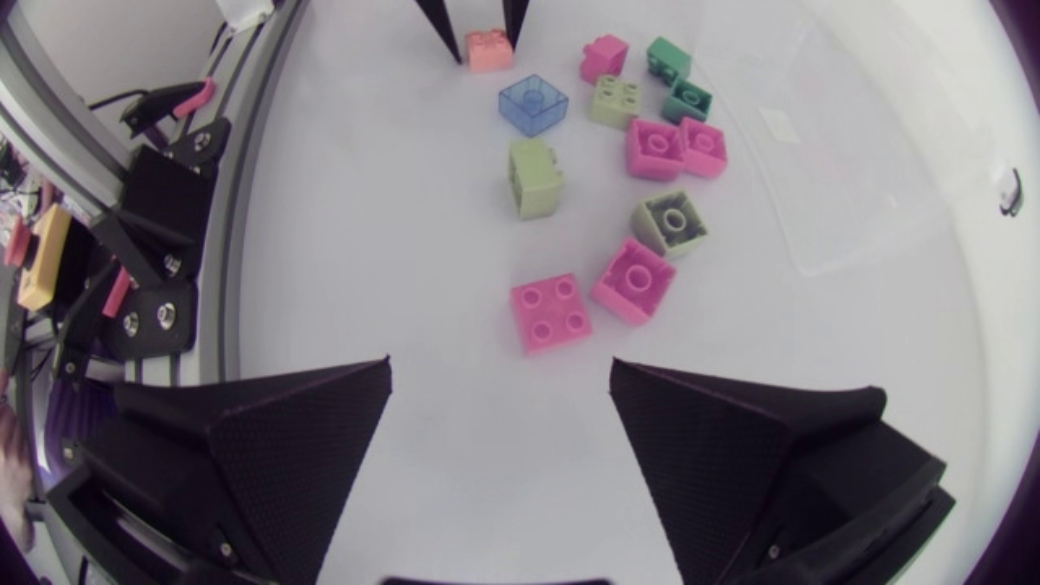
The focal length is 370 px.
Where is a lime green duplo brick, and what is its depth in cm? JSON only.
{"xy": [537, 179], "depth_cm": 17.8}
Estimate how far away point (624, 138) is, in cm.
22.8
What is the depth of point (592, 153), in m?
0.222
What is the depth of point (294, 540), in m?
0.048
